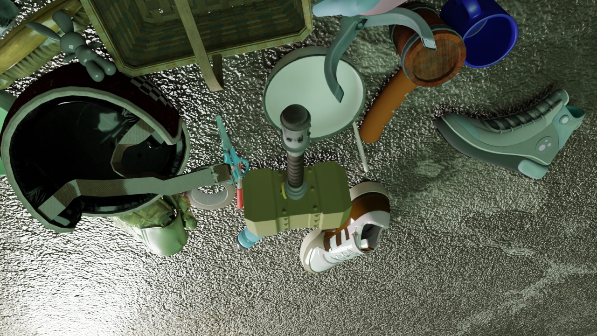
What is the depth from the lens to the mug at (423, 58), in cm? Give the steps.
Edges: (400, 6), (460, 68)
True size across the view ~ 12.3 cm
Size in pixels = sqrt((460 - 400)**2 + (68 - 6)**2) = 86 px
Focal length ~ 430 px
Depth = focal length * true size / size in pixels = 430 * 12.3 / 86 = 61.5 cm
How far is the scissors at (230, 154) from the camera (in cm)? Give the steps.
Edges: (215, 116), (245, 175)
True size across the view ~ 11.6 cm
Size in pixels = sqrt((245 - 215)**2 + (175 - 116)**2) = 66 px
Depth = focal length * true size / size in pixels = 430 * 11.6 / 66 = 75.6 cm
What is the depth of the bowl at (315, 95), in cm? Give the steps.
Edges: (263, 92), (365, 92)
True size across the view ~ 15.7 cm
Size in pixels = 365 - 263 = 102 px
Depth = focal length * true size / size in pixels = 430 * 15.7 / 102 = 66.2 cm
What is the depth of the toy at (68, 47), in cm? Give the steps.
Edges: (30, 22), (99, 82)
True size across the view ~ 10.6 cm
Size in pixels = sqrt((99 - 30)**2 + (82 - 22)**2) = 91 px
Depth = focal length * true size / size in pixels = 430 * 10.6 / 91 = 50.1 cm
